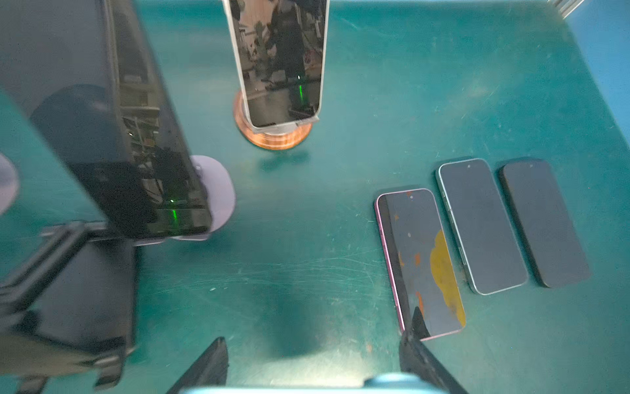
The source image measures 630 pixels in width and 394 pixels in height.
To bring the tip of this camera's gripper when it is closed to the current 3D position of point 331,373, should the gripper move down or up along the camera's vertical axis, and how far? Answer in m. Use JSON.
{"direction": "down", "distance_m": 0.085}

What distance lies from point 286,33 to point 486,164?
0.921 ft

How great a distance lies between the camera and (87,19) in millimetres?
86

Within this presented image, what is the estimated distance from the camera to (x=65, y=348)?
0.448 feet

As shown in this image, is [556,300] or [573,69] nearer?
[556,300]

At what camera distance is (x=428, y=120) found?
0.950 ft

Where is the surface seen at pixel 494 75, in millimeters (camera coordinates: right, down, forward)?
(269, -194, 323)

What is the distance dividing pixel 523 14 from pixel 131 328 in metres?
0.665

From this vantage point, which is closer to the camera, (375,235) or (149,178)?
(149,178)

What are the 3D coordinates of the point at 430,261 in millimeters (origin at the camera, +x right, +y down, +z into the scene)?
(132, 45, 241)

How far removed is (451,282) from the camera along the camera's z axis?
23.8 centimetres

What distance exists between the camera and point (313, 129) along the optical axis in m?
0.265

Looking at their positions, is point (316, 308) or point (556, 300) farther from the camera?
point (556, 300)

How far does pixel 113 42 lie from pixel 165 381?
22.7 cm

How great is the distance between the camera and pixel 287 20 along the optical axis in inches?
5.55

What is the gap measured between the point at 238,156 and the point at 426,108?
251 millimetres

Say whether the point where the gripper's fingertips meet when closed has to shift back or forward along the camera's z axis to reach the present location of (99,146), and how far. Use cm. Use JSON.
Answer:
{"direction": "forward", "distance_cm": 1.8}

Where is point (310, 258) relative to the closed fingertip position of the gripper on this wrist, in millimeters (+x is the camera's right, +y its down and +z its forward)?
(1, -11, 135)

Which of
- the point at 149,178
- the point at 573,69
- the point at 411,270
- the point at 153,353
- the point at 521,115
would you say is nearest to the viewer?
the point at 149,178

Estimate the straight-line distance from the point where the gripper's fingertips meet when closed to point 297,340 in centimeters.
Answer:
13.0

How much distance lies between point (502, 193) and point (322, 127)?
241 millimetres

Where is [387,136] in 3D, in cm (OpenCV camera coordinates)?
(9.7, -9.4, 27.6)

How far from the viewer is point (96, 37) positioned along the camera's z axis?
89 millimetres

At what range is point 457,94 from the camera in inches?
12.05

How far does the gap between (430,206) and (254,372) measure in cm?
24.5

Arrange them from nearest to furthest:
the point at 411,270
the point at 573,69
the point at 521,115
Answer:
the point at 411,270 < the point at 521,115 < the point at 573,69

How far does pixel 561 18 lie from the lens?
0.372 metres
